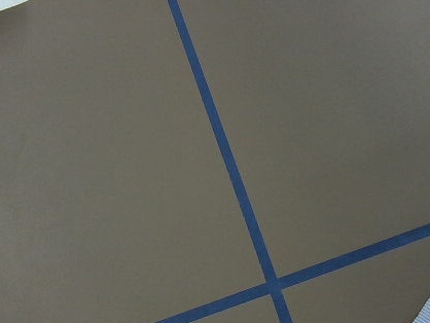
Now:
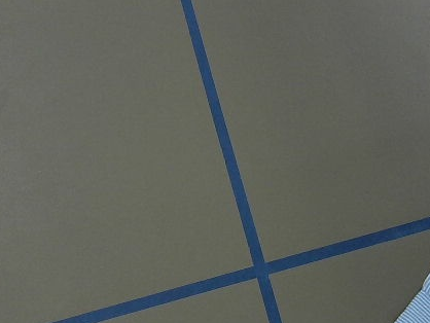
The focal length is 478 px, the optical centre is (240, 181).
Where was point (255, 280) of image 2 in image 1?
[269, 296]
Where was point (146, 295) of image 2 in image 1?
[164, 318]
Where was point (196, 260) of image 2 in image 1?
[211, 281]
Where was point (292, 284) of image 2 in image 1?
[305, 297]
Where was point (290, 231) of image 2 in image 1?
[299, 246]
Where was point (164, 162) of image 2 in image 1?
[173, 189]
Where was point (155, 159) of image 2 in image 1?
[166, 187]
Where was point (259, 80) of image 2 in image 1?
[259, 106]
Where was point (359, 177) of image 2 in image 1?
[361, 189]
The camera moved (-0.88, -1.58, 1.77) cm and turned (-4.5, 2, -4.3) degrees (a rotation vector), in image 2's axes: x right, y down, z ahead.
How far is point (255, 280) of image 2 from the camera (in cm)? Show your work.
In image 1: (269, 296)
Lens distortion: small
Without the rotation = (269, 296) rotated by (4.5, -2, 4.3) degrees = (245, 258)
Parallax in y = 258 - 280 = -22 px
Pixels from centre = 258 - 181 = 77 px
Depth = (focal length × move down - pixels from centre × move ahead) / parallax = (478 × (-1.58) - 77 × 1.77) / (-22) = (-755.24 - 136.29) / (-22) = -891.53 / (-22) = 40.5 cm
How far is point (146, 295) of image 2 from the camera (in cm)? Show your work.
In image 1: (164, 318)
Lens distortion: small
Without the rotation = (164, 318) rotated by (4.5, -2, 4.3) degrees = (140, 272)
Parallax in y = 272 - 295 = -23 px
Pixels from centre = 272 - 181 = 91 px
Depth = (focal length × move down - pixels from centre × move ahead) / parallax = (478 × (-1.58) - 91 × 1.77) / (-23) = (-755.24 - 161.07) / (-23) = -916.31 / (-23) = 39.8 cm
